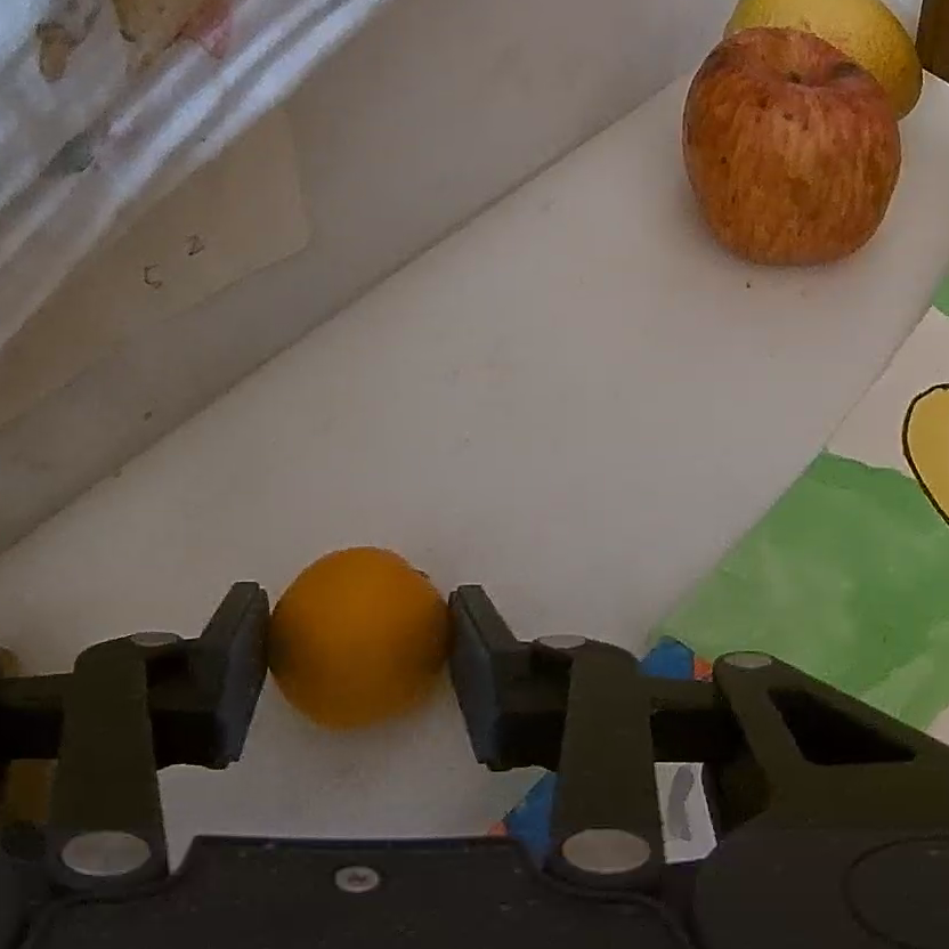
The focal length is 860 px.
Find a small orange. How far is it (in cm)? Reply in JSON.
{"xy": [358, 637], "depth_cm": 12.8}
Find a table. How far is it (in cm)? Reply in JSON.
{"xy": [463, 415], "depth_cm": 20.2}
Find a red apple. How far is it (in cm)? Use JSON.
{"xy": [786, 146], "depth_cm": 18.3}
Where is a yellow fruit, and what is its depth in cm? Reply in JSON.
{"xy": [821, 16], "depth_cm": 20.4}
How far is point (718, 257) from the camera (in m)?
0.22
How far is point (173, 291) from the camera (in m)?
0.20
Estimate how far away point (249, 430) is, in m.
0.21
